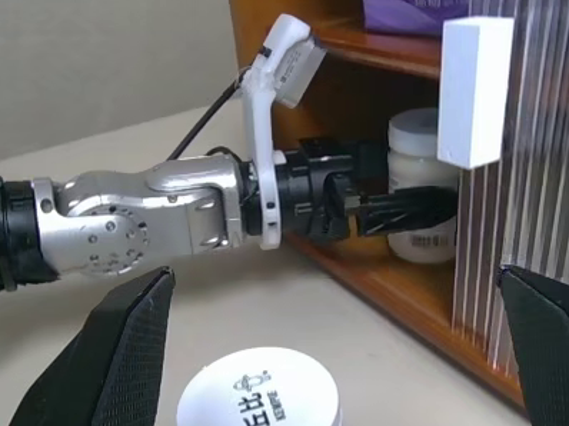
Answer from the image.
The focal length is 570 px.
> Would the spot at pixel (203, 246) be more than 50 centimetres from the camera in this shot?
nope
